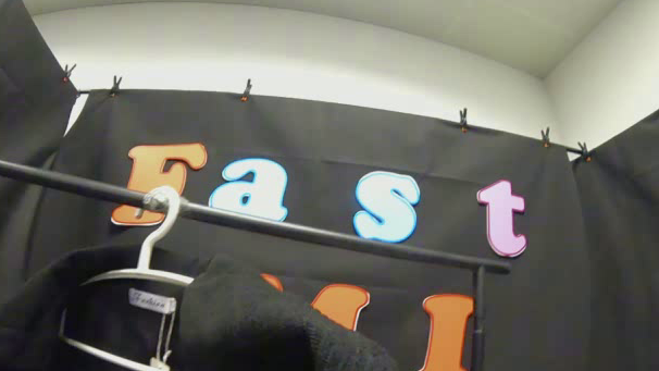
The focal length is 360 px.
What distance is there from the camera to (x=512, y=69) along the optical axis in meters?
2.690

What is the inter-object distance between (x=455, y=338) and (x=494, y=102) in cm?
214.8

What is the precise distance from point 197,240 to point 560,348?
122.2cm

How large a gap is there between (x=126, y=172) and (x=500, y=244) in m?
1.273

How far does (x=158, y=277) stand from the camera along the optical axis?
281 millimetres

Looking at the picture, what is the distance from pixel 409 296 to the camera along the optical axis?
3.004 ft

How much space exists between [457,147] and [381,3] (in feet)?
6.735

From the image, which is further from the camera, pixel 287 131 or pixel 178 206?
pixel 287 131

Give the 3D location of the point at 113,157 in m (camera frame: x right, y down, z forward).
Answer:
(-0.767, -0.132, 1.074)

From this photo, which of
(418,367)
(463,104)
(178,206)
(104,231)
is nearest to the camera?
(178,206)

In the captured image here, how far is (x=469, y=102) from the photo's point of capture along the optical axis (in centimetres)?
232.6

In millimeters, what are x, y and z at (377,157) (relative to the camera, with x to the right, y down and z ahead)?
(161, -108, 1148)

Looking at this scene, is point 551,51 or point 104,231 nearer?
point 104,231

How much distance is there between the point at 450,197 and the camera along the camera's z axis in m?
1.088

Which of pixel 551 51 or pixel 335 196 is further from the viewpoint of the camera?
pixel 551 51

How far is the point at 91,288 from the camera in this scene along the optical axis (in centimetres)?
28.4

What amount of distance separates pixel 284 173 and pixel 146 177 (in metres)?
0.466

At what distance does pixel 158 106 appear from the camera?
1206 millimetres

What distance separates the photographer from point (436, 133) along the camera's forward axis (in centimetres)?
122.9

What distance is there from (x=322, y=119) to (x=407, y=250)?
890 millimetres

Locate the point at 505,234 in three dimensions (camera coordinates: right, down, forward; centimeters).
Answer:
(57.9, 17.1, 103.3)

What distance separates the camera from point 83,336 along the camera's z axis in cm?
26.3

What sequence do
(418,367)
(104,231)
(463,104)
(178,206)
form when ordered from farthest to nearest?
(463,104), (104,231), (418,367), (178,206)
